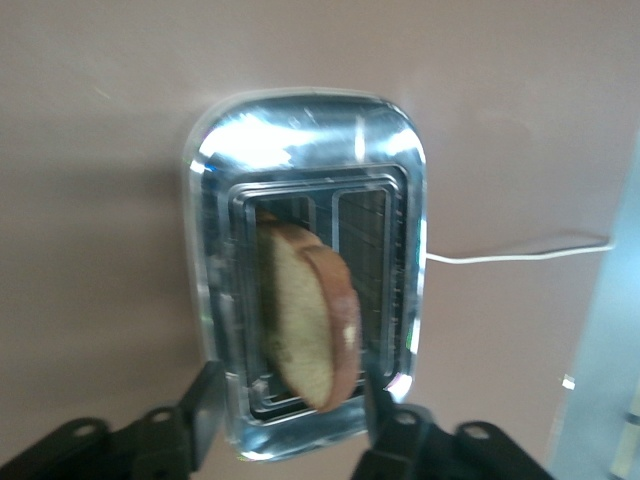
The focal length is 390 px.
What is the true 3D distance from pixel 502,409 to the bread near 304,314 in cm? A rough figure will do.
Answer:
60 cm
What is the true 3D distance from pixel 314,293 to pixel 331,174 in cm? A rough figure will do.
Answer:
7 cm
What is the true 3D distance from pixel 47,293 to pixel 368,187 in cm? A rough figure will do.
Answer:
32 cm
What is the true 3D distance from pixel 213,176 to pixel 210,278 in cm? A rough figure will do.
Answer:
6 cm
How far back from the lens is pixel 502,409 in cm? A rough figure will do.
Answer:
66 cm
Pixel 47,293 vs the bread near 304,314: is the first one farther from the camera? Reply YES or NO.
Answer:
YES
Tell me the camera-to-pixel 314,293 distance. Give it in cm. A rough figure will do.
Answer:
21 cm
